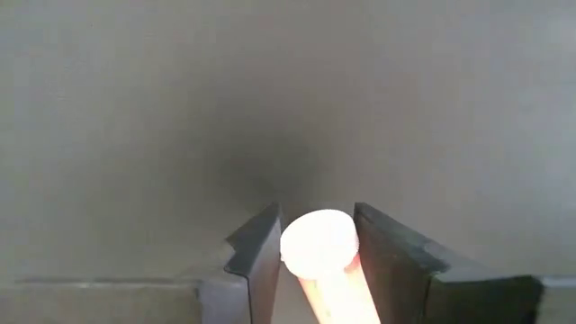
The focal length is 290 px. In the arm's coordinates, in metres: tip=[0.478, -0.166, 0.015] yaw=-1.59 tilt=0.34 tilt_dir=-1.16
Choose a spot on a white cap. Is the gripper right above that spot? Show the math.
White cap: at (317, 243)
Where the gripper would land: (317, 215)
Error right in the image ≈ -0.006 m
Error up in the image ≈ -0.003 m
Image right, in the arm's axes = (cos(yaw), sin(yaw)) = (cos(-1.59), sin(-1.59)) = (-0.019, -1.000)
Image up, in the arm's axes = (-sin(yaw), cos(yaw)) = (1.000, -0.019)
Move = error right × image right + error up × image up = -0.006 × (-0.019, -1.000) + (-0.003) × (1.000, -0.019) = (-0.003, 0.006) m
Target = tip + move = (0.478, -0.166) + (-0.003, 0.006) = (0.475, -0.160) m
Length of the move = √((-0.003)² + 0.006²) = 0.007 m
Lined up (within 0.02 m)? 0.007 < 0.02, so yes
